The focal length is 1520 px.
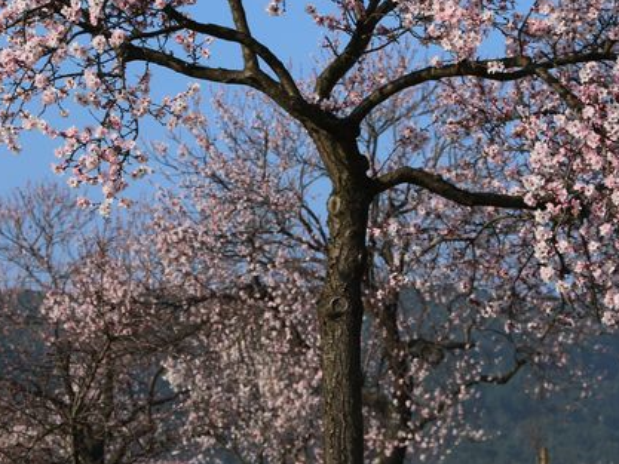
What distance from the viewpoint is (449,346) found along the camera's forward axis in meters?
32.7

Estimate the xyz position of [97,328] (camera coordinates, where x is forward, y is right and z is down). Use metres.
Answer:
(18.09, -2.50, 1.14)

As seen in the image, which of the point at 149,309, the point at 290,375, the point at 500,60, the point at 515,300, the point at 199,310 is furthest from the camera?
the point at 290,375

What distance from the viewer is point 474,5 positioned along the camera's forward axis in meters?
12.4

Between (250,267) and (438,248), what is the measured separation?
13.3ft

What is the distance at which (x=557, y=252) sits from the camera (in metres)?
13.6

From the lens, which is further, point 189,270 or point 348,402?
point 189,270

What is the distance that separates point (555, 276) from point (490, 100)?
297cm

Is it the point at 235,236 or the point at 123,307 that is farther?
the point at 235,236

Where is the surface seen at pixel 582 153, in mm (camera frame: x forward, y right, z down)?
(12845, 2312, -666)

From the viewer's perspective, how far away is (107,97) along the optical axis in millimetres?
13239

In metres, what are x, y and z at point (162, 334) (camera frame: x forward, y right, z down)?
(27.09, -2.60, 1.81)

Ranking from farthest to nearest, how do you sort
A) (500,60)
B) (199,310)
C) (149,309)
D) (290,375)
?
(290,375), (199,310), (149,309), (500,60)

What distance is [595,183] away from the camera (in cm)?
1294

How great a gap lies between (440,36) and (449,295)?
21257mm

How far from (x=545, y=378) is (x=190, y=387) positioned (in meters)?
12.6

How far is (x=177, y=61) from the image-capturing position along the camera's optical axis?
43.1ft

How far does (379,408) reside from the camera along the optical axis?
111 ft

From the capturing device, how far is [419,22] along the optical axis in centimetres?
1291

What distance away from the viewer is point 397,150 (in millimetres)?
32347

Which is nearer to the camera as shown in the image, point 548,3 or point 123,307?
point 548,3

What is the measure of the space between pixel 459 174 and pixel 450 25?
9.31 metres

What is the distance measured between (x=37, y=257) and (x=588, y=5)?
38855 mm
